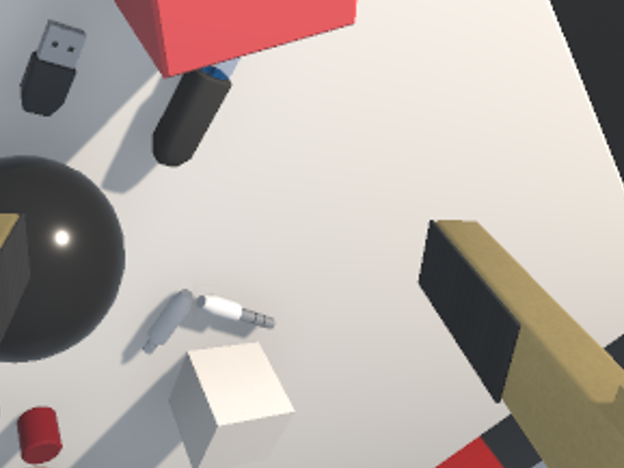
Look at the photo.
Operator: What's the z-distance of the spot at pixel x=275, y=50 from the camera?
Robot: 21.9 centimetres
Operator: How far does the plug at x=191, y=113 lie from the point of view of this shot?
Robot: 20.1 centimetres
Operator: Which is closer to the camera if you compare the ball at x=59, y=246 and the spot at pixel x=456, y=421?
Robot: The ball at x=59, y=246
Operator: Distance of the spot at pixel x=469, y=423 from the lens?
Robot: 60.4 centimetres
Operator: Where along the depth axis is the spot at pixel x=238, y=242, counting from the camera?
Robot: 28.2 centimetres
